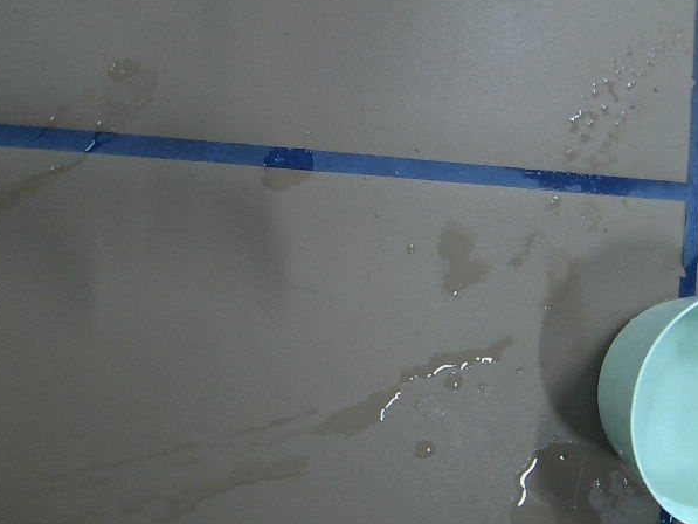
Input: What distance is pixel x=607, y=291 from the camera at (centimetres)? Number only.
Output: 28.9
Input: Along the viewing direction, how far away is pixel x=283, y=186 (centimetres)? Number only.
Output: 26.1
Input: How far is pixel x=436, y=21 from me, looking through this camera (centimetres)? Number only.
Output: 27.0
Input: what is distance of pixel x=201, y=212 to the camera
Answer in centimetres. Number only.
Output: 25.6
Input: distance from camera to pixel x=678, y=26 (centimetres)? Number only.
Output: 29.0
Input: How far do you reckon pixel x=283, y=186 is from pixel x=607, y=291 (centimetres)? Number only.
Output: 17.9
